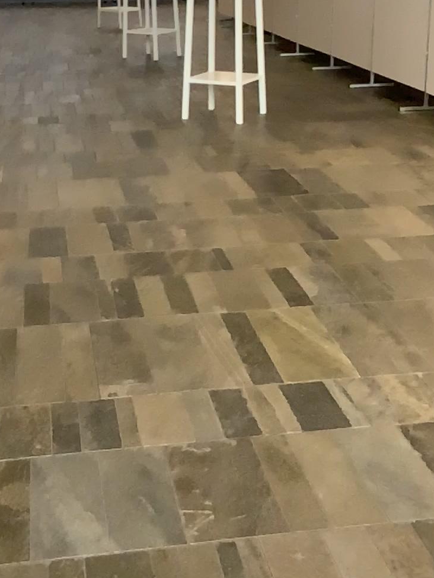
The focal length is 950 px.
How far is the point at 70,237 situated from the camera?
439 cm

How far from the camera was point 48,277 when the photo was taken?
3.91 meters

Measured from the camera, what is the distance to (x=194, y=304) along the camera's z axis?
144 inches

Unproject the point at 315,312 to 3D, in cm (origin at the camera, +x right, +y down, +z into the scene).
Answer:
(37, 9, 358)

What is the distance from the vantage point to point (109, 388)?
3.02m

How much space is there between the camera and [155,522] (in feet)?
7.79

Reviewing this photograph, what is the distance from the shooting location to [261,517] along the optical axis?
239 centimetres

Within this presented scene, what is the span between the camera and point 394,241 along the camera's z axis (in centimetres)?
434

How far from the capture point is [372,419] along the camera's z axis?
9.30 ft

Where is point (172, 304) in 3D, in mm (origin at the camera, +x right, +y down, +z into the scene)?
(-171, 58, 3654)

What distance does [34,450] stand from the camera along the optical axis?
2671 mm

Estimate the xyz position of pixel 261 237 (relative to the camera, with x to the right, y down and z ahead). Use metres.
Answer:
(0.21, -0.24, 4.40)
